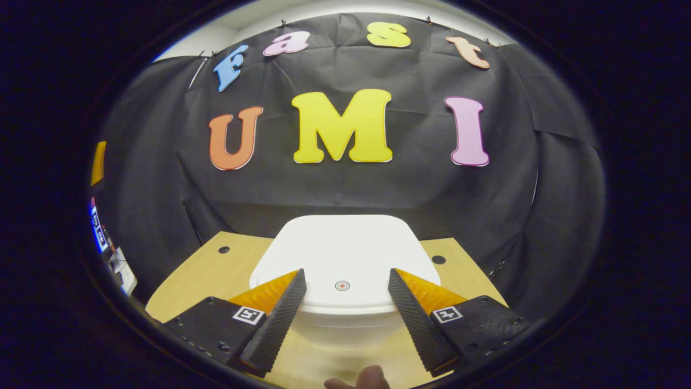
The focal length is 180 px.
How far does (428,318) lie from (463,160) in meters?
0.605

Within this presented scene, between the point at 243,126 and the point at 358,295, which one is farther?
the point at 243,126

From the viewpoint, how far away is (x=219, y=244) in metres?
0.582

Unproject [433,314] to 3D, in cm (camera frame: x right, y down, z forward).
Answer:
(4.6, 6.8, 6.3)

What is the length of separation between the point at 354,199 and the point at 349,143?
0.215 m

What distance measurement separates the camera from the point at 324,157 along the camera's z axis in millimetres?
568

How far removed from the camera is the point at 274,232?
0.675m

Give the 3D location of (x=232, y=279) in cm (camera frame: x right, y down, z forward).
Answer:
(-37.2, 29.1, 41.4)

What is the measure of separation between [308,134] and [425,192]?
1.522 ft

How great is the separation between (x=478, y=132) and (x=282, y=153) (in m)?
0.726

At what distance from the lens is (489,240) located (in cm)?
57.3

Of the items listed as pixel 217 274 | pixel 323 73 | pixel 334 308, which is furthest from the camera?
pixel 323 73

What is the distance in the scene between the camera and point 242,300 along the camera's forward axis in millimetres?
79

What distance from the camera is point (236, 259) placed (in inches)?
20.30

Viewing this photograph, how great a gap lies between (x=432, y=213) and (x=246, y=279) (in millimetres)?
699

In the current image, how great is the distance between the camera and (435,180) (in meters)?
0.541

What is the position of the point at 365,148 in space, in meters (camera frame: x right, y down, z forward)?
(0.062, -0.193, 0.543)

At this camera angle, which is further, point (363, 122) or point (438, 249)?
point (438, 249)

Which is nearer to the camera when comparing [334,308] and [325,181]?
[334,308]

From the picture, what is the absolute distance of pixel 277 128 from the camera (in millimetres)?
549

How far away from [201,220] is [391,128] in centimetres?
104.2

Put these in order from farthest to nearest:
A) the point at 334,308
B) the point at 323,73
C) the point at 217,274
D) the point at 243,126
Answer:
the point at 243,126 > the point at 323,73 > the point at 217,274 > the point at 334,308

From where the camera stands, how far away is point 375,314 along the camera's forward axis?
120 millimetres
